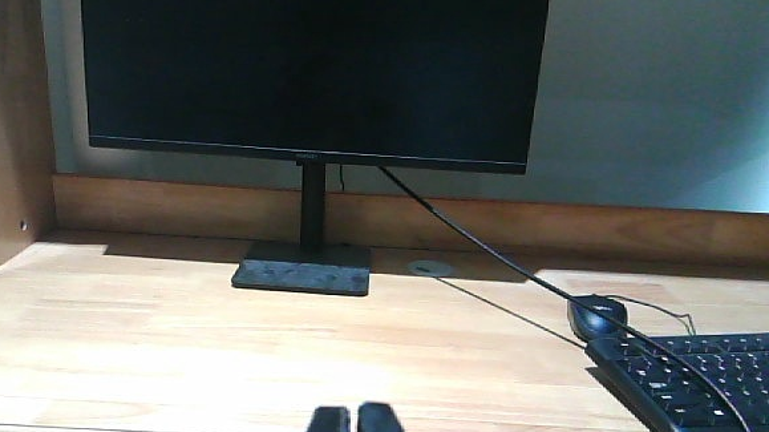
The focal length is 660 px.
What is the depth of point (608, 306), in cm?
74.4
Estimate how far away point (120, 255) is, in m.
0.89
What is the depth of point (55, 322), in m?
0.68
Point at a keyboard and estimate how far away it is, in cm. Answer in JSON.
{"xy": [700, 388], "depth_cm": 58.3}
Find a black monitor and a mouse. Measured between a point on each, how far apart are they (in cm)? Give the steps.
Black monitor: pixel (315, 76), depth ≈ 77.5 cm
Mouse: pixel (594, 315), depth ≈ 73.2 cm
Difference across the image ≈ 41.9 cm
Depth difference = 77.5 - 73.2 = 4.3 cm
Total distance = √(difference across the image² + depth difference²) = √(41.9² + 4.3²) = 42.1 cm
